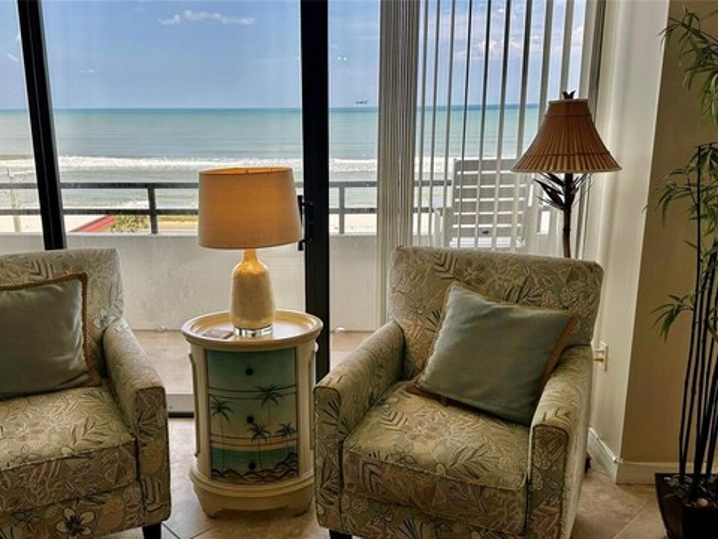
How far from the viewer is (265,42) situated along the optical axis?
2555mm

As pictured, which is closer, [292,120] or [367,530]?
[367,530]

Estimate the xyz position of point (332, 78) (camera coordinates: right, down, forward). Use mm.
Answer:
(-112, -802, 2549)

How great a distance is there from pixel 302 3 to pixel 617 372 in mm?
1908

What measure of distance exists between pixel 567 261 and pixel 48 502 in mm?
1766

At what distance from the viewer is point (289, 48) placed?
8.35 ft

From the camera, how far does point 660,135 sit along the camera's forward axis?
209 centimetres

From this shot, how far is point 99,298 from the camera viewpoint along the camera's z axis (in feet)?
7.31

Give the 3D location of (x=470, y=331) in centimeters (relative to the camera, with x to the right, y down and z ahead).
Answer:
(35, 20, 196)

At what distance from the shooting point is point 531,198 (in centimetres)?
262

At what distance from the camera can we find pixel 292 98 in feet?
8.51

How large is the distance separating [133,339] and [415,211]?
4.18 ft

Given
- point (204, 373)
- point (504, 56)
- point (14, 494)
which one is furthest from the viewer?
point (504, 56)

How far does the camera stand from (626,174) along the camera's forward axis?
2298 mm

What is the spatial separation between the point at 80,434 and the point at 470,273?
1373 millimetres

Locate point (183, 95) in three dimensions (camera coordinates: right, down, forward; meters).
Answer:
(-0.76, -0.76, 2.58)

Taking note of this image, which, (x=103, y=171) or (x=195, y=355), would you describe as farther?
(x=103, y=171)

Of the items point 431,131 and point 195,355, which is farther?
point 431,131

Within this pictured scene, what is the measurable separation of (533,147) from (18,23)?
2110mm

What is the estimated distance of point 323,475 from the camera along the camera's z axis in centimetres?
179

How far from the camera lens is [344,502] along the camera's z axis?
1.78 metres

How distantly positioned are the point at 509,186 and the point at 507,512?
4.72ft

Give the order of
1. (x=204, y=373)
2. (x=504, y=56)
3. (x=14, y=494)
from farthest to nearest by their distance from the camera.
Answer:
(x=504, y=56) > (x=204, y=373) > (x=14, y=494)
